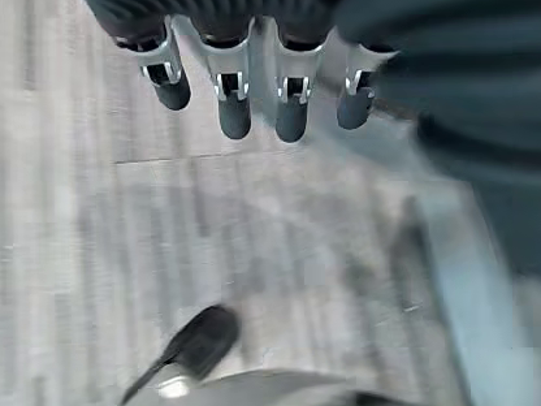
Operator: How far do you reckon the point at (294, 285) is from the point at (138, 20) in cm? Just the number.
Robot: 57.3
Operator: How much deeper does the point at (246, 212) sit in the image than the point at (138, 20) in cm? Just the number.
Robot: 54.7
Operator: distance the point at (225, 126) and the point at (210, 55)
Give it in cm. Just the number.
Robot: 5.1
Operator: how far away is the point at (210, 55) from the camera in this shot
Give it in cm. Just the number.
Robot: 13.5
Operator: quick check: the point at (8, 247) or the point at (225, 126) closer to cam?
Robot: point at (225, 126)
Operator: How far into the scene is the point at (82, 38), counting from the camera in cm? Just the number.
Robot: 64.0
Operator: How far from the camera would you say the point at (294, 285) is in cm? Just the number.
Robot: 63.7
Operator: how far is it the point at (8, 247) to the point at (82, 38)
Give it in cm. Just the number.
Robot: 33.8
